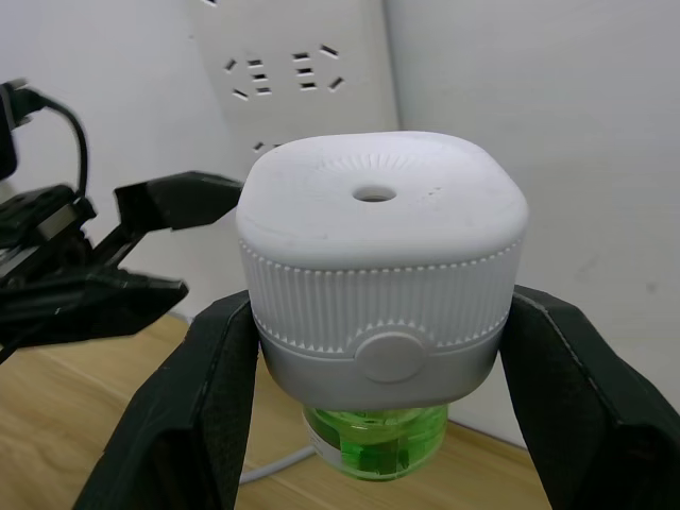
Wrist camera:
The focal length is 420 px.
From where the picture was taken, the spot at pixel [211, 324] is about 0.079 m away.
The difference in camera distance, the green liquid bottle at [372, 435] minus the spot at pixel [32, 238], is -0.066 m.
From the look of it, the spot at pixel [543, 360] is 0.074 m from the camera.
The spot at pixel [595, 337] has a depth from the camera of 0.070 m.
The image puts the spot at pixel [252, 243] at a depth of 0.072 m.
